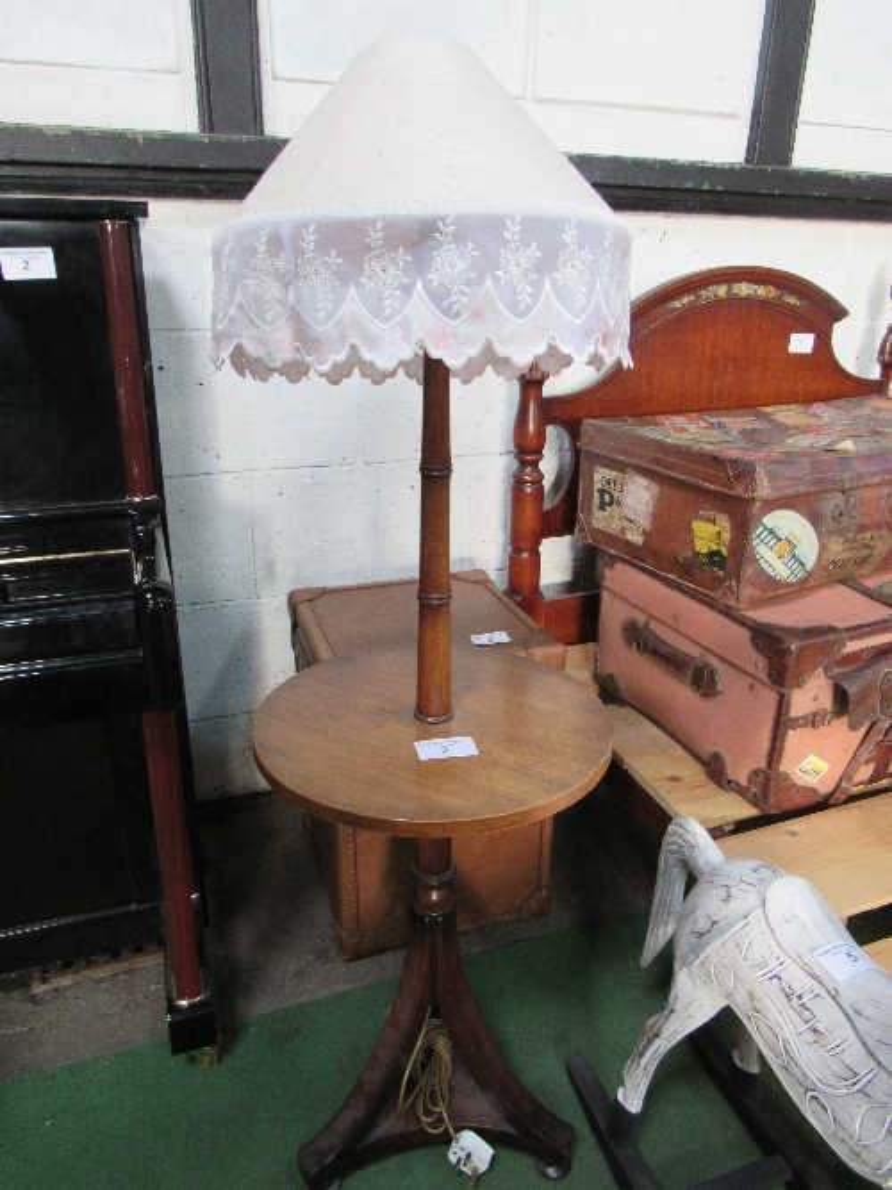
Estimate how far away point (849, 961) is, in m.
1.021
